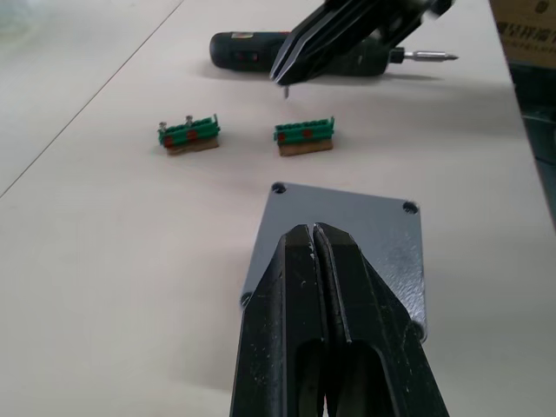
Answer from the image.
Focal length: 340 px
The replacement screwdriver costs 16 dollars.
Camera distance of the screwdriver at (261,49) in millimetres? Leave out the unit.
Answer:
316
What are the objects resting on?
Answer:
They are resting on a plain, whitish tabletop.
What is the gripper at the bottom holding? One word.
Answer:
Nothing
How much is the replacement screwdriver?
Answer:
16 dollars
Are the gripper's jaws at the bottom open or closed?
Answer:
The gripper's jaws are closed together.
